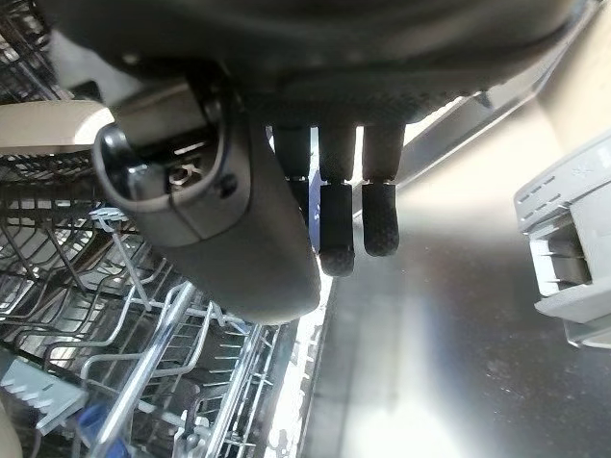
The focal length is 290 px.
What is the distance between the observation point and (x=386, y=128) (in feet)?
0.363

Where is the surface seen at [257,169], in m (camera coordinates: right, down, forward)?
(-0.009, -0.011, 0.055)

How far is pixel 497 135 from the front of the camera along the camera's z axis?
1.139 feet

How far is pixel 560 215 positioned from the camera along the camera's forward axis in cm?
22.0

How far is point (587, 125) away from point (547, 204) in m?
0.113

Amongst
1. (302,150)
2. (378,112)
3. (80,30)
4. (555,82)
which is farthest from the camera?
(555,82)

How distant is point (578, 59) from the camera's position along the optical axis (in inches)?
12.21

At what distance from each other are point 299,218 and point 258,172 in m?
0.023

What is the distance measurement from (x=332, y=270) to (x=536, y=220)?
197 millimetres

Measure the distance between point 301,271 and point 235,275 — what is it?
20 millimetres

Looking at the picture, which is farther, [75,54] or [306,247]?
[306,247]

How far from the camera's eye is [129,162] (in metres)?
0.050

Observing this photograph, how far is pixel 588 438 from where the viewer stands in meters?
0.155

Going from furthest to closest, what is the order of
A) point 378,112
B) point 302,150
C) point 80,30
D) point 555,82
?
point 555,82 > point 302,150 > point 378,112 > point 80,30

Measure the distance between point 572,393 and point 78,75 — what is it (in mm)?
265

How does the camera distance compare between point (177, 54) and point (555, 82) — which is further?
point (555, 82)

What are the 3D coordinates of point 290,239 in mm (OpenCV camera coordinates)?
(-4, 2, 70)

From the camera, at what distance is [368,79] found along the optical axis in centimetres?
5.0

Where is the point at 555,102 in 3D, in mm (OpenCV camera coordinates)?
(268, -135, 315)

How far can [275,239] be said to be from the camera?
6.5 cm

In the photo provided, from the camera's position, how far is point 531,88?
34.9 centimetres

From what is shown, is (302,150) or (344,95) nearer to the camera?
(344,95)

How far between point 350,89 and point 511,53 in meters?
0.025
